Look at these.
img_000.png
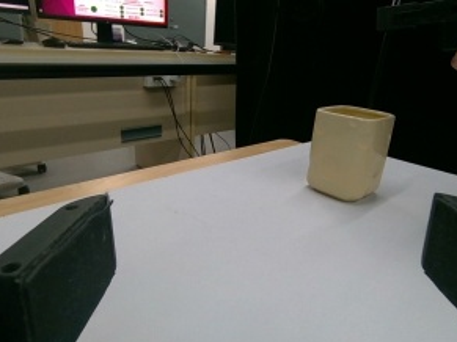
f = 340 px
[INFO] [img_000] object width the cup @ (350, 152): 9.6 cm.
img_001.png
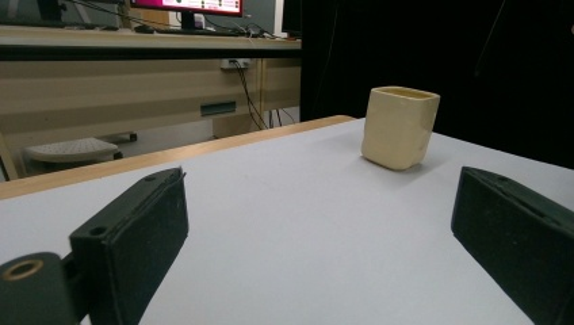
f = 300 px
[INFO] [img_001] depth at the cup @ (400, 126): 40.5 cm.
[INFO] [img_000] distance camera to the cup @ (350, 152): 41.3 cm.
